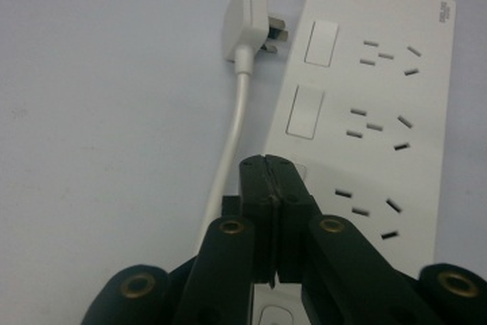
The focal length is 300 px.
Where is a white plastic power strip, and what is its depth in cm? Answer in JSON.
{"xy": [359, 127], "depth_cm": 14.8}
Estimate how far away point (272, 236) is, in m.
0.076
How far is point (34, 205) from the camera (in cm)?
17.2
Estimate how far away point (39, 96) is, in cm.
19.6
